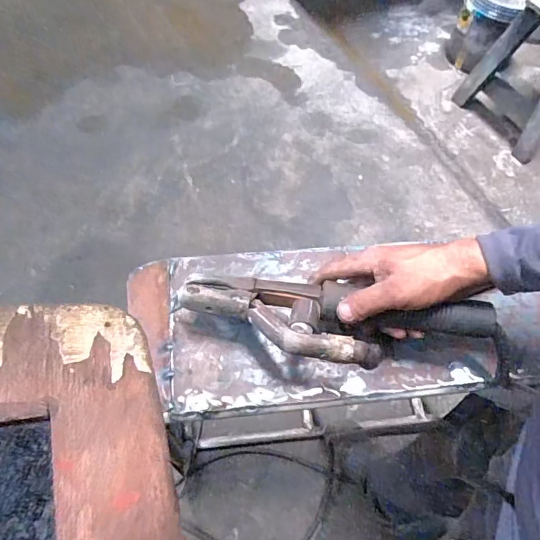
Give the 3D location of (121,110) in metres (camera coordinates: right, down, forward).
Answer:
(-0.580, -0.619, 1.728)

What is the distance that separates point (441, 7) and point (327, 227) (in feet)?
4.978

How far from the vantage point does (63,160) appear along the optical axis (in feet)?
5.217

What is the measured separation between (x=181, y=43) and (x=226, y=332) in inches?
72.39

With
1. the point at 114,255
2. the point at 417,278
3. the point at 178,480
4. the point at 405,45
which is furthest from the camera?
the point at 405,45

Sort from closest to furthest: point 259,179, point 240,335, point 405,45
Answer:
point 240,335, point 259,179, point 405,45

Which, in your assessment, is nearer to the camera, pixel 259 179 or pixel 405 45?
pixel 259 179

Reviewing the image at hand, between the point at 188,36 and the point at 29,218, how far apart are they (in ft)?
3.553

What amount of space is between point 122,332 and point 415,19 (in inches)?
96.14

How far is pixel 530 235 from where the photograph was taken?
379 mm

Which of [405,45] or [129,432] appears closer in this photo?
[129,432]

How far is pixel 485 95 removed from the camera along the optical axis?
1.798 metres

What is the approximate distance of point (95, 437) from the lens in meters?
0.213

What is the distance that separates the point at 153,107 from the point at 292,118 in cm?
55.3

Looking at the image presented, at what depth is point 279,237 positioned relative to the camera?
150.5cm

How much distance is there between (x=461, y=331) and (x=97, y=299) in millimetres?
1153

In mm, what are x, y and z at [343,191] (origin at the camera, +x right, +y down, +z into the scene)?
(272, -291, 1640)

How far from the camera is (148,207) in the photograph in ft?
5.026

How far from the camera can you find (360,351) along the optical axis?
419 millimetres

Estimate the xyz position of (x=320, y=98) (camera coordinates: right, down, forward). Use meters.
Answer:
(0.215, -0.723, 1.876)

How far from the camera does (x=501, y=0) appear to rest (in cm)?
181.4

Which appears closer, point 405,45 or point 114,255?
point 114,255

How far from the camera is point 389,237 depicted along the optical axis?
62.02 inches
